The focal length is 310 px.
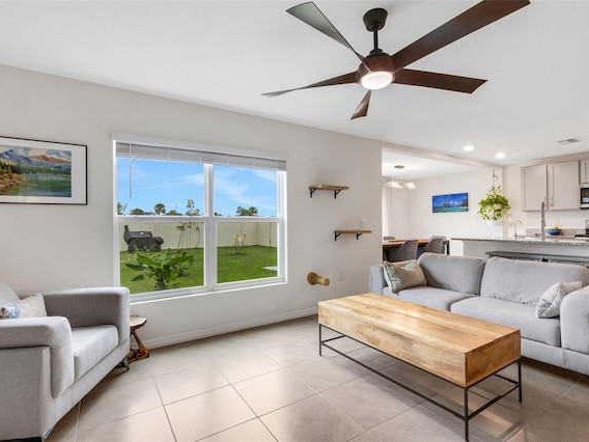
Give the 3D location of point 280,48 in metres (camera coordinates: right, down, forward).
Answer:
(-0.10, -1.25, 2.22)

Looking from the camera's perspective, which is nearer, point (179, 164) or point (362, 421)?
point (362, 421)

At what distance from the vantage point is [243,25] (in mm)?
1970

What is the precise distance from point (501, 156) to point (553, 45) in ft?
13.6

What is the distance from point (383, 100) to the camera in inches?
126

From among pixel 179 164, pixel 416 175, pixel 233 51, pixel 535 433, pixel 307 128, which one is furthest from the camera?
pixel 416 175

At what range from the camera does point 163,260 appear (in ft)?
10.5

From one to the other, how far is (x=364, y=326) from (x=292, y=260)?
1.68 meters

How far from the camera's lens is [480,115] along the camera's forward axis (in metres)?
3.67

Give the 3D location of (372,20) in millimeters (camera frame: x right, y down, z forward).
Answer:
(475, -1216, 1857)

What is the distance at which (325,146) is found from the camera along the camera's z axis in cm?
420

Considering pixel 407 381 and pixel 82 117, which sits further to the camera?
pixel 82 117

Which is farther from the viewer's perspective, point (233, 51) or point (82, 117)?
point (82, 117)

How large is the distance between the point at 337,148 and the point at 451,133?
5.49 ft

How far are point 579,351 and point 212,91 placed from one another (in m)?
3.61

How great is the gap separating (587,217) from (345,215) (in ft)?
15.5

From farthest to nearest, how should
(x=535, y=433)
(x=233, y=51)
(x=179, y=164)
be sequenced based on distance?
(x=179, y=164) → (x=233, y=51) → (x=535, y=433)

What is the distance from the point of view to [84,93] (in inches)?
108

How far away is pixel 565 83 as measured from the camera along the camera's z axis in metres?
2.78

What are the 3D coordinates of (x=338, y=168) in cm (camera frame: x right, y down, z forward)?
(62, -74, 433)

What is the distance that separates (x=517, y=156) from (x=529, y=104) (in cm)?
299

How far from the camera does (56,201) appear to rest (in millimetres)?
2599

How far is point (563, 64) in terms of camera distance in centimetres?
246
